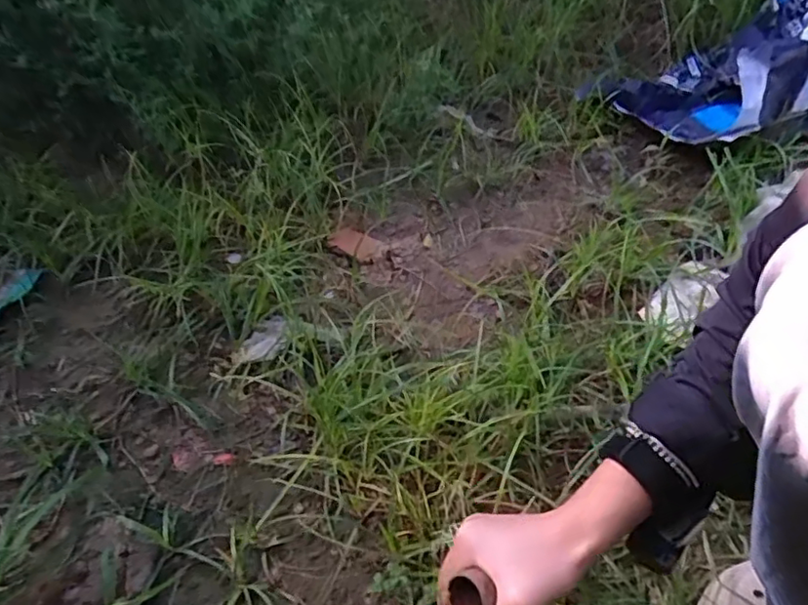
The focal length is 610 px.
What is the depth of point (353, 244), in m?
0.847
